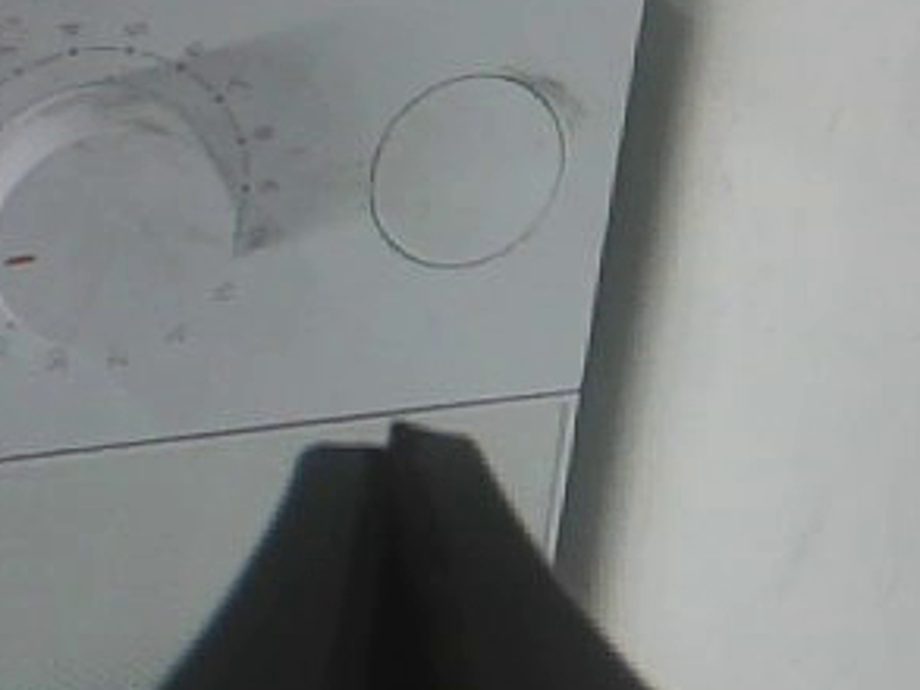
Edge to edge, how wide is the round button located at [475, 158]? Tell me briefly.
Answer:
Close to 0.04 metres.
